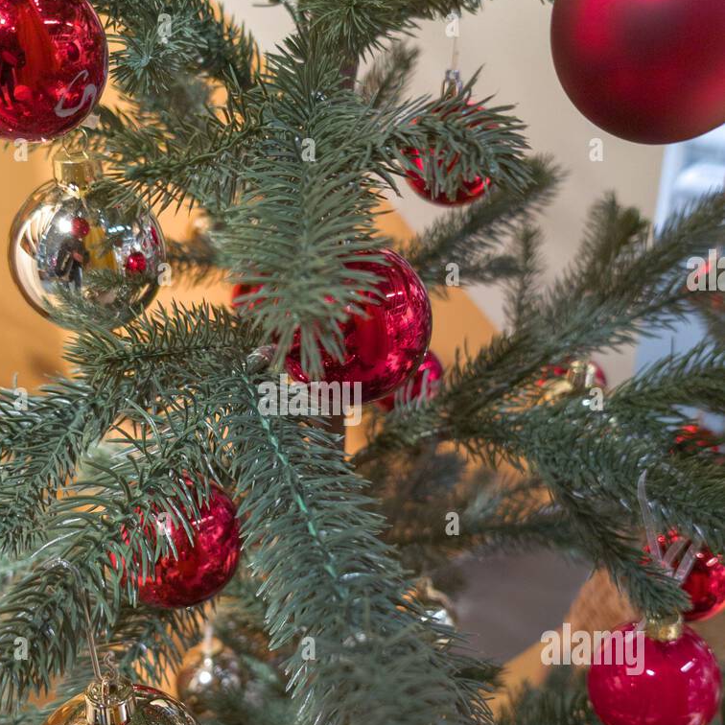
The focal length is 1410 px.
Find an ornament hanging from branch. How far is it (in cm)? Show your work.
Location: (84, 246)
Edges: (54, 157), (124, 324)
Size in the image = √((124 − 54)² + (324 − 157)²) = 181 px
Real size ≈ 7.1 cm
Depth = focal length × real size ÷ size in the image = 1410 × 7.1 ÷ 181 = 55.3 cm
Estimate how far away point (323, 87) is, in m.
0.46
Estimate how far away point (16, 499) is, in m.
0.43
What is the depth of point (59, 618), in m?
0.40
